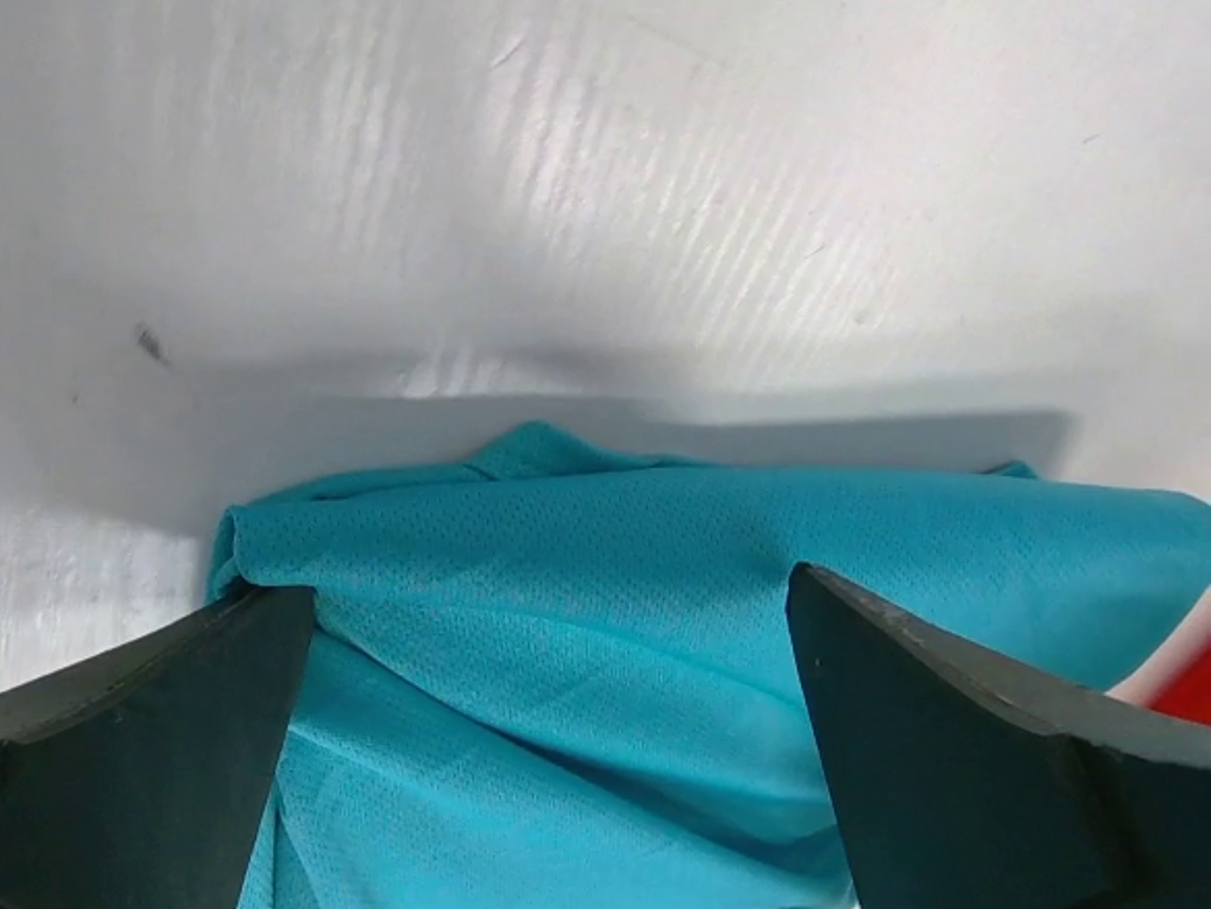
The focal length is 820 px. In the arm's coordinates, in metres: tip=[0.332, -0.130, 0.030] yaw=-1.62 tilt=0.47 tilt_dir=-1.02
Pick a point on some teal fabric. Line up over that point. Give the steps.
Teal fabric: at (551, 767)
Going straight down, the gripper lands at: (545, 582)
Gap right in the picture ~ -0.003 m
Gap up in the picture ~ -0.042 m
Picture right, in the arm's axes = (cos(yaw), sin(yaw)) = (cos(-1.62), sin(-1.62)) = (-0.049, -0.999)
Picture up, in the arm's axes = (-sin(yaw), cos(yaw)) = (0.999, -0.049)
Move = gap right * picture right + gap up * picture up = -0.003 * (-0.049, -0.999) + (-0.042) * (0.999, -0.049) = (-0.042, 0.005) m
New position = tip + move = (0.332, -0.130) + (-0.042, 0.005) = (0.290, -0.125) m
Distance to move = sqrt((-0.042)**2 + 0.005**2) = 0.042 m
Lined up before moving (within 0.02 m)? 0.042 >= 0.02, so no
